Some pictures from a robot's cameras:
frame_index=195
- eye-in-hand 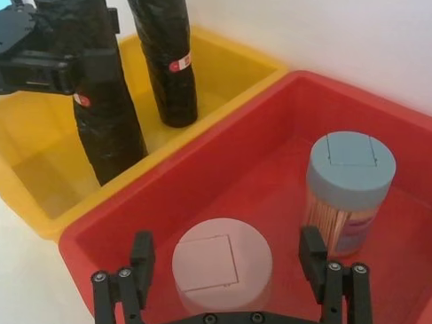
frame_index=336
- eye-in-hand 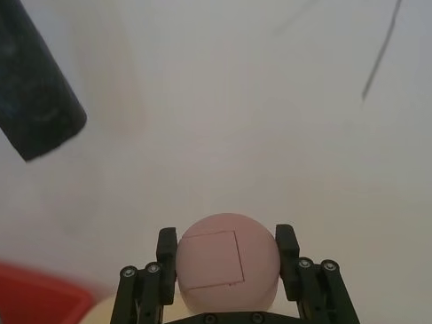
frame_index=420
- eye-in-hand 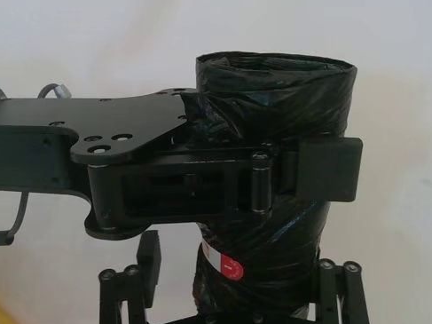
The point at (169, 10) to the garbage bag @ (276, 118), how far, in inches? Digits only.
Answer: 7.3
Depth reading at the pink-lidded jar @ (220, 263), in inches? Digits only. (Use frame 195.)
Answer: 6.5
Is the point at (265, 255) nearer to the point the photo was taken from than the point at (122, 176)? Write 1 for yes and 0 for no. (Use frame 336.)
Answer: 1
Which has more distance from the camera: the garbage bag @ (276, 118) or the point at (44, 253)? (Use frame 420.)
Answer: point at (44, 253)
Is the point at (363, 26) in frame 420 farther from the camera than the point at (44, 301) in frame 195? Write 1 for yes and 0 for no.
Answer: 0
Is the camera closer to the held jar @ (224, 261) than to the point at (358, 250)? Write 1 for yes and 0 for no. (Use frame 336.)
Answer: 1
